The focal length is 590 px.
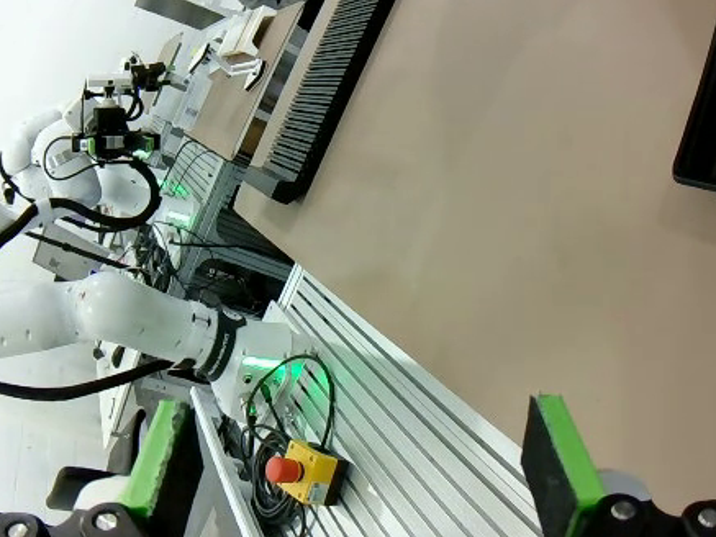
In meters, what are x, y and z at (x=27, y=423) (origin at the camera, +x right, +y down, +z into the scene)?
(-2.382, 1.147, 3.711)

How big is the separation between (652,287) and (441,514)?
0.404 metres

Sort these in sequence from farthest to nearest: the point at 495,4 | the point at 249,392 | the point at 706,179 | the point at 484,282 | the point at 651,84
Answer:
the point at 249,392, the point at 495,4, the point at 484,282, the point at 651,84, the point at 706,179

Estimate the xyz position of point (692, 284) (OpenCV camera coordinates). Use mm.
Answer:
(208, 12, 328)

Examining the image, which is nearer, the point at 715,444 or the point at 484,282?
the point at 715,444

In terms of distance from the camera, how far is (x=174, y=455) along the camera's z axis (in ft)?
0.396

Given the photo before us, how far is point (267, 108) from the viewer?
192.6 cm

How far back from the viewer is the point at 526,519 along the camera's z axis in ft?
1.772

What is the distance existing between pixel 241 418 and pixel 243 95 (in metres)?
1.387

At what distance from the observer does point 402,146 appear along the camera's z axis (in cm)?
68.0

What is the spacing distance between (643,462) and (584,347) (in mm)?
94

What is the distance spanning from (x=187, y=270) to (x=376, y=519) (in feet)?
4.984

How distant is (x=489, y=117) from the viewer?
55.8cm

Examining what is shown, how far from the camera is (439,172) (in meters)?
0.601

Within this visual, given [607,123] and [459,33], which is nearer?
[607,123]

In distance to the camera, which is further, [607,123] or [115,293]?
[115,293]

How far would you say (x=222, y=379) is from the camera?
39.91 inches

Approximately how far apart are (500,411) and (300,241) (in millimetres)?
470

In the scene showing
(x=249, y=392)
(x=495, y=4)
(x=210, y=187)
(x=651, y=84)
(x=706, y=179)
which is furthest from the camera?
(x=210, y=187)

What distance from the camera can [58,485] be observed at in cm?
234.3

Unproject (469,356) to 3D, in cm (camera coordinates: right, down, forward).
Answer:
(9.2, 7.3, 48.0)

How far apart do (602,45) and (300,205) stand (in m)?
0.526

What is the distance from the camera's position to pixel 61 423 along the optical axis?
3.965 m
